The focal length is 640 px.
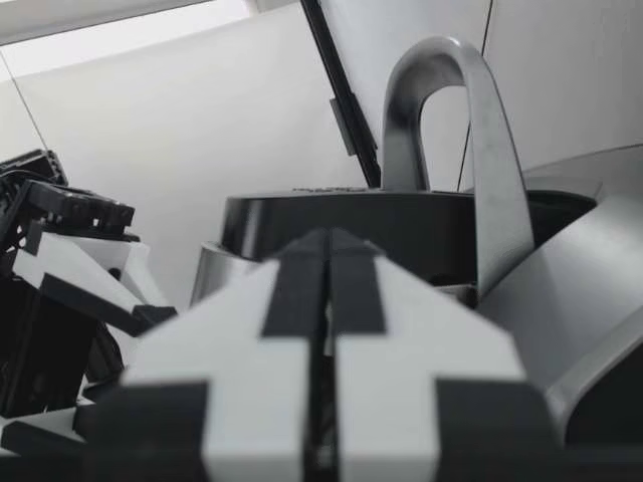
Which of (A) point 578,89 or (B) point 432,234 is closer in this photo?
(B) point 432,234

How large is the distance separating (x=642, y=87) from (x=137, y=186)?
2.120 feet

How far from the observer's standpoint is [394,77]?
32.4 centimetres

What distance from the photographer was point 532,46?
531 millimetres

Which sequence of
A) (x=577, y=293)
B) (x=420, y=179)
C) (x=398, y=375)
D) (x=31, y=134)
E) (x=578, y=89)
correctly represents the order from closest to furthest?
1. (x=398, y=375)
2. (x=577, y=293)
3. (x=420, y=179)
4. (x=578, y=89)
5. (x=31, y=134)

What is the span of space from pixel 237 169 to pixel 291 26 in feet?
0.681

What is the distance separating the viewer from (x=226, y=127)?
2.899ft

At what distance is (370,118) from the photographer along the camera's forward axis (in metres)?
0.812

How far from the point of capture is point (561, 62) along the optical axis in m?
0.512

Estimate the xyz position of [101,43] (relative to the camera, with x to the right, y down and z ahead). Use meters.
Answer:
(-0.643, -0.614, 1.897)

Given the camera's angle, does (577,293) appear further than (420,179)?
No

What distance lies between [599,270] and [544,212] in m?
0.074

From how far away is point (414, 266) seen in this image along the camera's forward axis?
251 millimetres

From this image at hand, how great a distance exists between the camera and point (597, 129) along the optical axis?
50.2 cm

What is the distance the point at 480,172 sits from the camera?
0.830 ft

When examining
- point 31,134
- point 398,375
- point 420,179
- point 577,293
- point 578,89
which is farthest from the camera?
point 31,134

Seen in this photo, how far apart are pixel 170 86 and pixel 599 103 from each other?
0.568 metres

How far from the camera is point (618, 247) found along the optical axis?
229 mm

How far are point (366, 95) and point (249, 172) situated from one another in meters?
0.197

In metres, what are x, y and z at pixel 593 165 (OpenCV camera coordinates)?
(0.141, -0.044, 0.328)

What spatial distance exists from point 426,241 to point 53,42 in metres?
1.910

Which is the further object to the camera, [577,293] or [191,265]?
[191,265]

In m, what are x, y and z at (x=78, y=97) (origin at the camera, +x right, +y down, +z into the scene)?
(-0.319, -0.203, 0.850)
